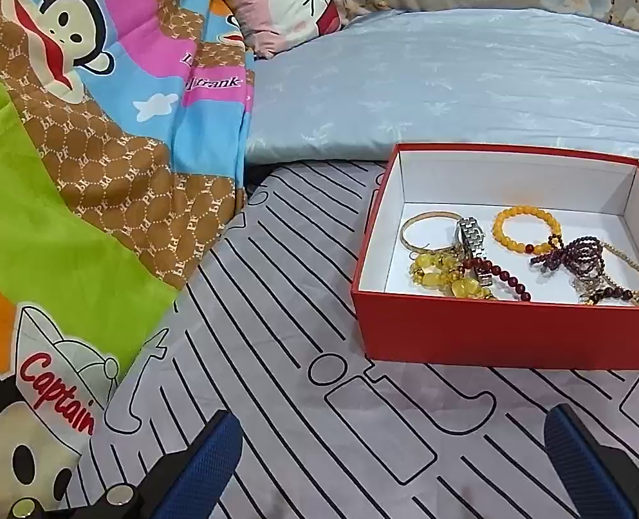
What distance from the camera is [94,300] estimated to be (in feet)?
0.978

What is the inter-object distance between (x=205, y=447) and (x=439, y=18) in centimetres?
107.8

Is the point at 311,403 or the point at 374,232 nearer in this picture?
the point at 311,403

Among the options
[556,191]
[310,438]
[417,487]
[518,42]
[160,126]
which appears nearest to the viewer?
[417,487]

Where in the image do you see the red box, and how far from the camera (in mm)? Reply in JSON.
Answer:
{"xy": [525, 339], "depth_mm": 199}

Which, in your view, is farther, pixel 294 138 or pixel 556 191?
pixel 294 138

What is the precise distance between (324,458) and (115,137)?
0.412 m

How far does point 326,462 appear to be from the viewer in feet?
0.685

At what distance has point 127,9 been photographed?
465 mm

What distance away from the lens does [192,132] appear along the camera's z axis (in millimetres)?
482

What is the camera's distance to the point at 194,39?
0.588 meters

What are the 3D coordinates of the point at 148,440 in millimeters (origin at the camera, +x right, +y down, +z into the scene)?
(-125, 120, 238)

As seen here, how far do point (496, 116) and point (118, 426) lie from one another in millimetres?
488

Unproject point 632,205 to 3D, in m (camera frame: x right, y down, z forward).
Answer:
(0.283, -0.058, 0.279)

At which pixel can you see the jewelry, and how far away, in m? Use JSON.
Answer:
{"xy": [530, 249], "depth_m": 0.289}

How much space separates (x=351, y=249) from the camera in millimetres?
339

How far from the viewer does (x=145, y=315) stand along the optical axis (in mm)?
345

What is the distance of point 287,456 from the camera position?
21.6 cm

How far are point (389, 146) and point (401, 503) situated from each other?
0.345m
